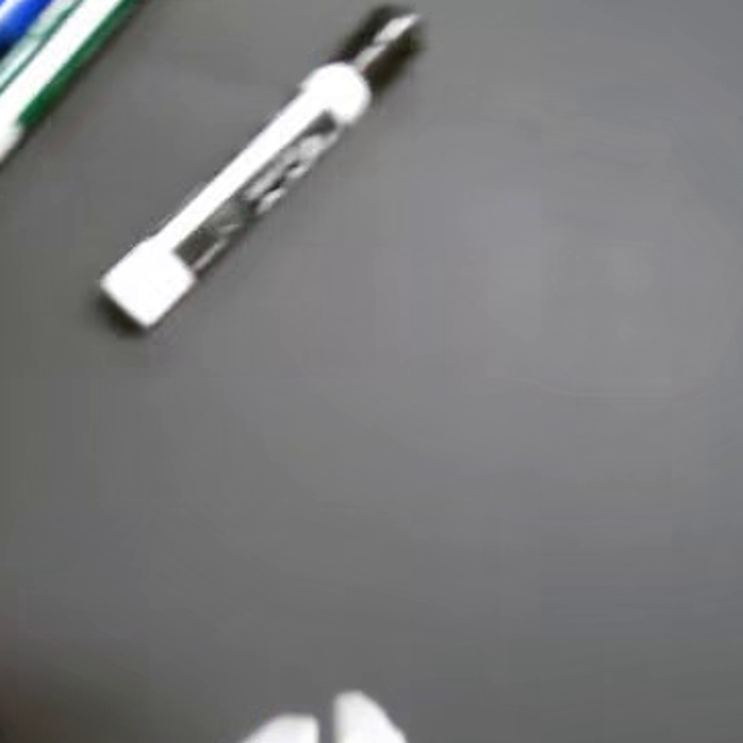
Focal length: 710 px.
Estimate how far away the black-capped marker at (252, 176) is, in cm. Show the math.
Real size: about 11.4 cm
Opposite edges: (120, 310), (417, 12)
Apparent size = sqrt((417 - 120)^2 + (310 - 12)^2) = 421 px
Depth = focal length * real size / apparent size = 710 * 11.4 / 421 = 19.2 cm
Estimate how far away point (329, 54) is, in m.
0.205
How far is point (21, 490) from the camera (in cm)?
19.2
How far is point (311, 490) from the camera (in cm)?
19.0
